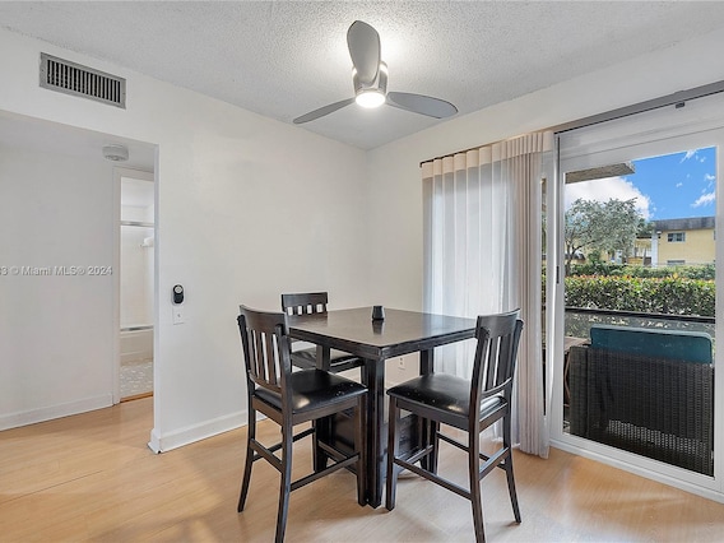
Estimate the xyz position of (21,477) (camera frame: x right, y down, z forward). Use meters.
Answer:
(-2.04, 1.23, 2.19)

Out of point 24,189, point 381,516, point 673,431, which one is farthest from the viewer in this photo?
point 24,189

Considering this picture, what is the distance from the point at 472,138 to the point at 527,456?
7.85 feet

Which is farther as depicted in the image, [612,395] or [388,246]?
[388,246]

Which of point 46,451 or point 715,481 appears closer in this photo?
point 715,481

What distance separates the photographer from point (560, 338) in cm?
261

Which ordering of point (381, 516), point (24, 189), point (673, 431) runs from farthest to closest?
point (24, 189)
point (673, 431)
point (381, 516)

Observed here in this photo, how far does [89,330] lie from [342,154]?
286cm

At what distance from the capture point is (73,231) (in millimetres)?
3222

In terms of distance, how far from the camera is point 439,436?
2220mm

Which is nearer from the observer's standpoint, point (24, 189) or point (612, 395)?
point (612, 395)

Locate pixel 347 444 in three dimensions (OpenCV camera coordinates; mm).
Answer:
(-84, 979, 2107)

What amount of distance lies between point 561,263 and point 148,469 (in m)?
3.05

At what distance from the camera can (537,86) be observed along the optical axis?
8.46 ft

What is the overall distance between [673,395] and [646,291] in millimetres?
630

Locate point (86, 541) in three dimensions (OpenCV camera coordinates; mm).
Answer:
(-1268, 1238, 1688)

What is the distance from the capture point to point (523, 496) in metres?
2.07

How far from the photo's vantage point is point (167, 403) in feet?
8.46

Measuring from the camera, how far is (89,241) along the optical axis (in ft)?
10.8

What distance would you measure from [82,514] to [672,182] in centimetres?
374

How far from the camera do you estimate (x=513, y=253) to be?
268cm

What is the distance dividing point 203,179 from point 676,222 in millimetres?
3121

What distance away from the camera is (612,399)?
2.47m
